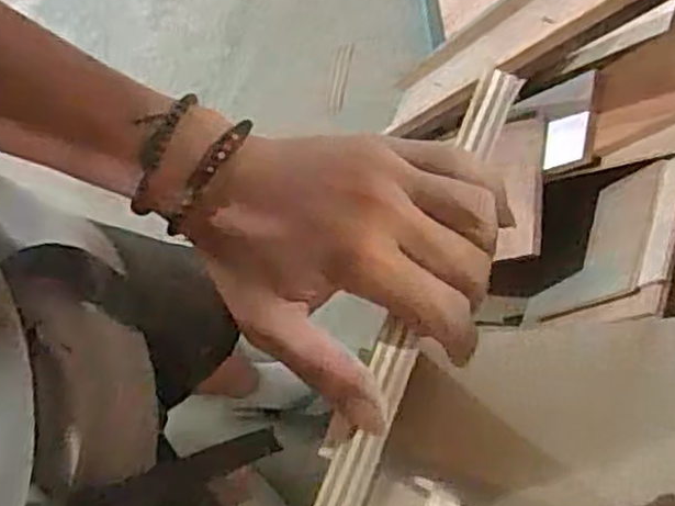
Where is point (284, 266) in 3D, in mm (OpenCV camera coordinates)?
(-21, 5, 325)

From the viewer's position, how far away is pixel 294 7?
1770 millimetres

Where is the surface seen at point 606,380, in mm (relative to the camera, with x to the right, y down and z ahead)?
(242, 115, 688)

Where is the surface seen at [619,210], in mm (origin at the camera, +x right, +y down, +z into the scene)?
(396, -60, 1066)

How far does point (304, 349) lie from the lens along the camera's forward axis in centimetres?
31.9

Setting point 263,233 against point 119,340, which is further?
point 119,340

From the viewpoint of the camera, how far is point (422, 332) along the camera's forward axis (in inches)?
12.90

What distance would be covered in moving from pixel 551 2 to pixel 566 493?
590 mm

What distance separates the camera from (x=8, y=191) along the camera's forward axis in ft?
1.639

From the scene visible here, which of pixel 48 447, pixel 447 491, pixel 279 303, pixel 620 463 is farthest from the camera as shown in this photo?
pixel 447 491

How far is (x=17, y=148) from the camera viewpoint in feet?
1.162

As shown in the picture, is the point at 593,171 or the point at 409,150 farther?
the point at 593,171

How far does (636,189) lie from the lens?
104.3 cm

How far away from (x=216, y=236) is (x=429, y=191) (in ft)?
0.301

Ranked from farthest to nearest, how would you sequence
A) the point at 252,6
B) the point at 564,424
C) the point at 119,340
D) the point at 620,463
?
the point at 252,6 → the point at 564,424 → the point at 620,463 → the point at 119,340

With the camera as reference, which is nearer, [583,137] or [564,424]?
[564,424]

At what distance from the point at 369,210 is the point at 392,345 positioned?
0.059 meters

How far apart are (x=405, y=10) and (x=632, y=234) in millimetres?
828

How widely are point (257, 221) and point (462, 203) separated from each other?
86 mm

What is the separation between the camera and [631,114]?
1.039 metres

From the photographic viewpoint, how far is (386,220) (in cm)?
31.9

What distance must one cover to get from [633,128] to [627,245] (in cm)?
16.1

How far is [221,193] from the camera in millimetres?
336
